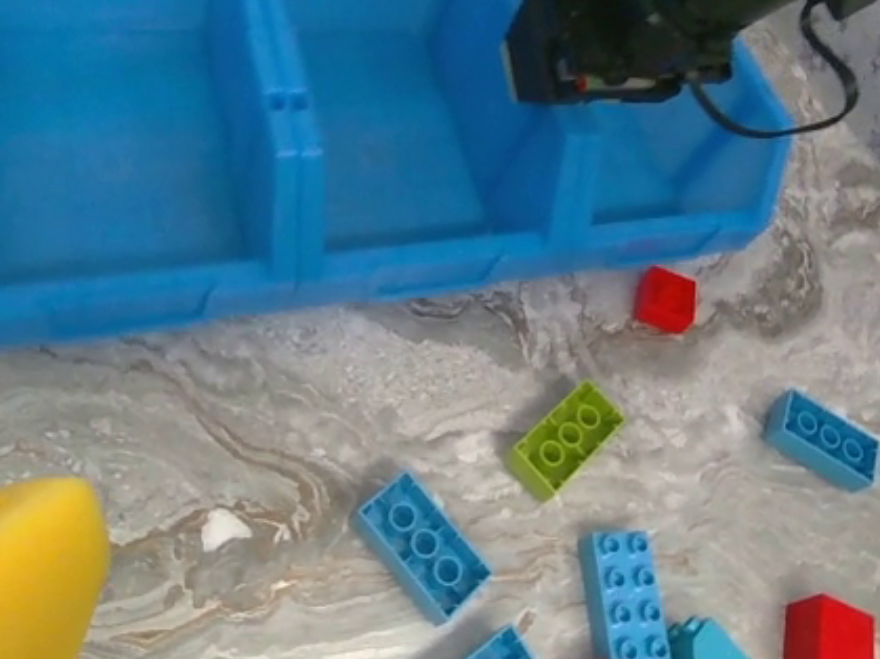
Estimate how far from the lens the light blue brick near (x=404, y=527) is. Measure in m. 0.383 metres
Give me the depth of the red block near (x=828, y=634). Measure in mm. 410 millimetres
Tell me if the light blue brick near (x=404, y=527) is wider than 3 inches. no
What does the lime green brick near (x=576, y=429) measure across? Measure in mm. 30 millimetres
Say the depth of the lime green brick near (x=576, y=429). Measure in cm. 44.2 centimetres
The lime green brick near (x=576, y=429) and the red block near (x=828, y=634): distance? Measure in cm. 16.0 centimetres
